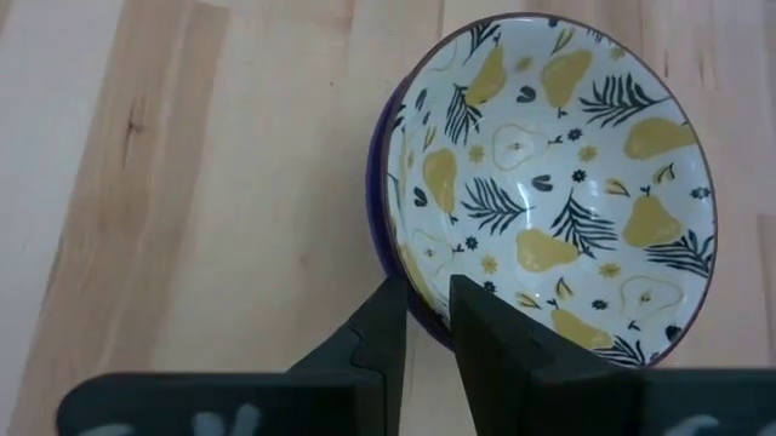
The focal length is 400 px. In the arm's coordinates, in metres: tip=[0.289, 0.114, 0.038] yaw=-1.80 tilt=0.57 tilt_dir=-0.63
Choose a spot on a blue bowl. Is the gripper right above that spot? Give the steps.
Blue bowl: pixel (427, 316)
Going straight down, the gripper lands at: (427, 286)
Error right in the picture ~ -0.001 m
Error up in the picture ~ -0.007 m
Picture right, in the arm's axes = (cos(yaw), sin(yaw)) = (cos(-1.80), sin(-1.80)) = (-0.227, -0.974)
Picture up, in the arm's axes = (-sin(yaw), cos(yaw)) = (0.974, -0.227)
Move = error right * picture right + error up * picture up = -0.001 * (-0.227, -0.974) + (-0.007) * (0.974, -0.227) = (-0.007, 0.003) m
Target = tip + move = (0.289, 0.114) + (-0.007, 0.003) = (0.282, 0.117) m
Length of the move = sqrt((-0.007)**2 + 0.003**2) = 0.008 m
Lined up (within 0.02 m)? 0.008 < 0.02, so yes
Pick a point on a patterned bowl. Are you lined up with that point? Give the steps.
Patterned bowl: pixel (548, 193)
Going straight down, the gripper lands at: (427, 286)
Error right in the picture ~ 0.056 m
Error up in the picture ~ 0.036 m
Picture right, in the arm's axes = (cos(yaw), sin(yaw)) = (cos(-1.80), sin(-1.80)) = (-0.227, -0.974)
Picture up, in the arm's axes = (-sin(yaw), cos(yaw)) = (0.974, -0.227)
Move = error right * picture right + error up * picture up = 0.056 * (-0.227, -0.974) + 0.036 * (0.974, -0.227) = (0.022, -0.063) m
Target = tip + move = (0.289, 0.114) + (0.022, -0.063) = (0.311, 0.051) m
Length of the move = sqrt(0.022**2 + (-0.063)**2) = 0.067 m
Lined up (within 0.02 m)? 0.067 >= 0.02, so no
